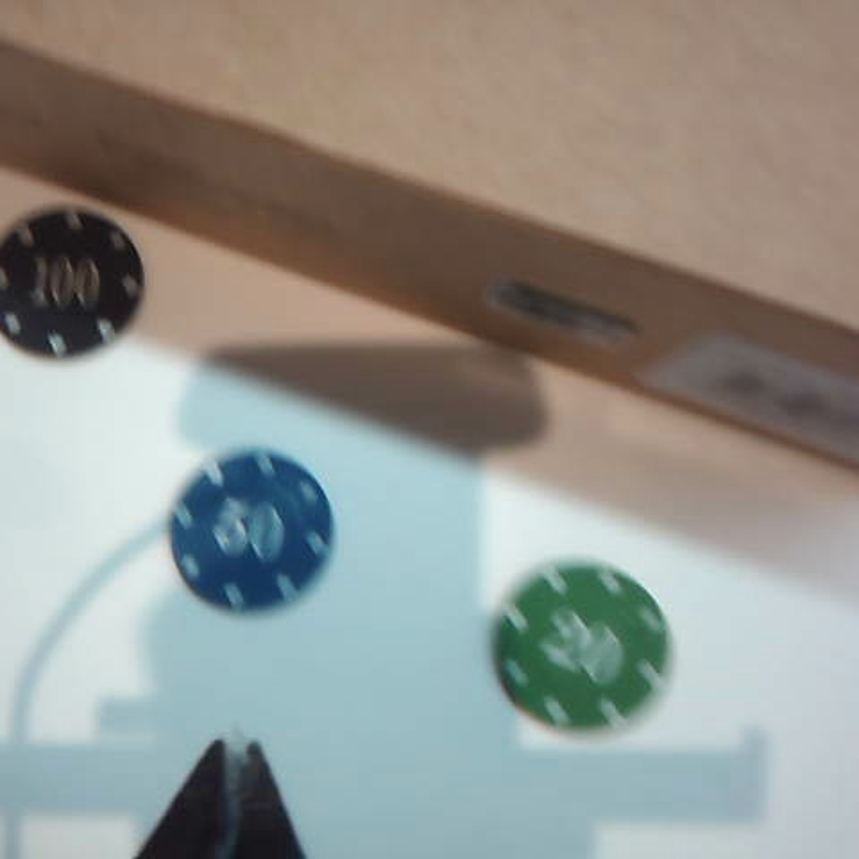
Question: Suppose the black chip at (63,272) and the green chip at (580,634) switched positions. On which side of the black chip at (63,272) would the green chip at (580,634) then be, right or left?
Answer: left

Question: If a plate must go to the left of both the green chip at (580,634) and the black chip at (63,272) in the image, which one must it go beside, the green chip at (580,634) or the black chip at (63,272)?
Answer: the black chip

Question: If this photo were placed immediately to the left of another photo, would the box at (616,188) be closer to the join than to this photo's outer edge?
Answer: yes

